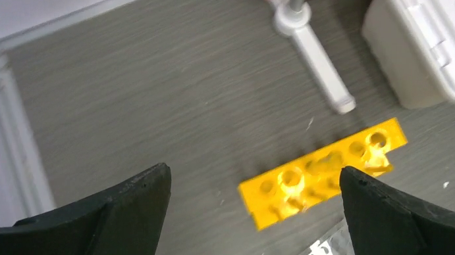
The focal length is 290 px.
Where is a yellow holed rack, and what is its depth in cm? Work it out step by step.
Position in the image: (299, 185)
Opposite edges: (247, 208), (405, 137)
Size in pixels = √((405 - 247)² + (208 - 137)²) = 173 px
True size ≈ 22.7 cm
Distance = focal length × true size / size in pixels = 290 × 22.7 / 173 = 38.1 cm
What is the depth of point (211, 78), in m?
0.477
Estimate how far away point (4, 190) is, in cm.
45.8
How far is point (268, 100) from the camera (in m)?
0.473
